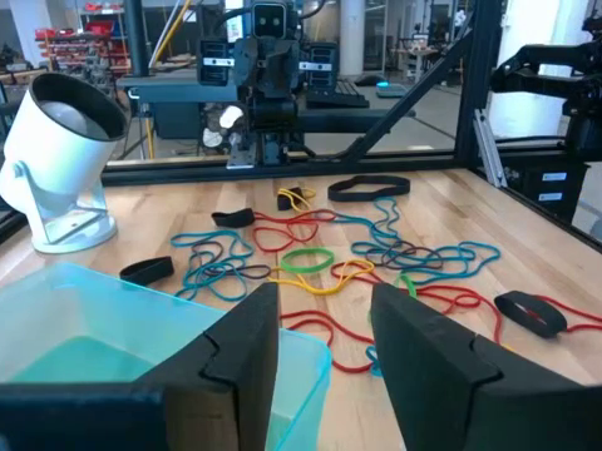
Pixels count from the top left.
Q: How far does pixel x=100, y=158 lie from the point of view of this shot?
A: 0.482 meters
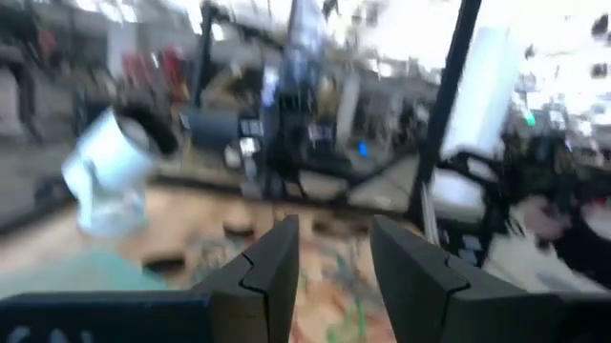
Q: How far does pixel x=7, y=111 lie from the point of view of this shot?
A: 2.590 meters
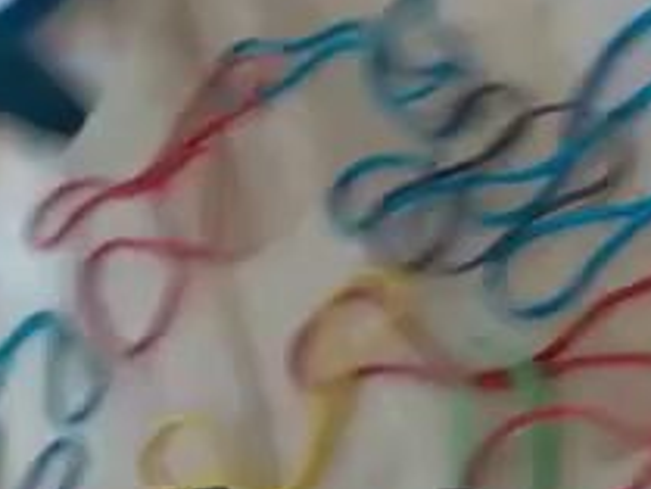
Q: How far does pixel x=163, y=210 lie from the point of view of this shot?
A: 0.418 meters
